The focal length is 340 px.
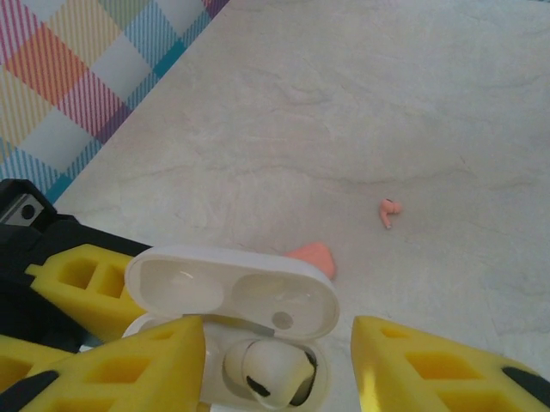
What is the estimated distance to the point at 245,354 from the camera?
90mm

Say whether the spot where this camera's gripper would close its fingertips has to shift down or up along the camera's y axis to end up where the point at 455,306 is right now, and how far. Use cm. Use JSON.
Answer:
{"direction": "down", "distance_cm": 6.0}

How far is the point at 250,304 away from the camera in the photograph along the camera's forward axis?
9.4 centimetres

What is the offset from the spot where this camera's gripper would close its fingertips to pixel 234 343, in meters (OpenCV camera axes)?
(-0.012, 0.003, 0.001)

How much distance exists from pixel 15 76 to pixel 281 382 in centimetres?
61.0

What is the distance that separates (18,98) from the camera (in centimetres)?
51.0

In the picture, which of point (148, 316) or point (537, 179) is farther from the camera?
point (537, 179)

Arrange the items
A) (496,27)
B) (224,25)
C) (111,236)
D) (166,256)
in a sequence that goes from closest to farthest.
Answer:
(166,256) < (111,236) < (496,27) < (224,25)

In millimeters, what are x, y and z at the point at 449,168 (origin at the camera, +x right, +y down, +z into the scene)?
(201, -43, 378)

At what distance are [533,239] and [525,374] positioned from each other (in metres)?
0.335

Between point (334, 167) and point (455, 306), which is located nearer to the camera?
point (455, 306)

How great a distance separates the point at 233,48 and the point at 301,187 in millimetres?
316

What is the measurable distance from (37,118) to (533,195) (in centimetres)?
68.8

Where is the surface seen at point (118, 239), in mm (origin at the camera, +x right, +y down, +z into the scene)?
(-54, 11, 118)

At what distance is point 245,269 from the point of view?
88 mm

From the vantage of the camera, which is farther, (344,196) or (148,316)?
(344,196)

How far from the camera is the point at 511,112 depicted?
38.2 cm

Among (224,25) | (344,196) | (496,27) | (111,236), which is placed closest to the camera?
(111,236)

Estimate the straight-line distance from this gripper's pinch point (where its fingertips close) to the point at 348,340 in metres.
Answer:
0.275

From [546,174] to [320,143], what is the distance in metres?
0.247

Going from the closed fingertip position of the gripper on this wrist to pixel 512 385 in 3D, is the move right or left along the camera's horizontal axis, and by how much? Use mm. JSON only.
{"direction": "right", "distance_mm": 40}

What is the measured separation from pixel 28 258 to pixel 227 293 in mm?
68

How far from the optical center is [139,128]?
0.576 metres

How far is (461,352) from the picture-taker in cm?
6.8

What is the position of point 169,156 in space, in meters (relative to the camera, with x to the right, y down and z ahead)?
(-0.157, -0.079, 0.525)

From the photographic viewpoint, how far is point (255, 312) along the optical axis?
94 millimetres

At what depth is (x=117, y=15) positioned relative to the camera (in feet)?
1.861
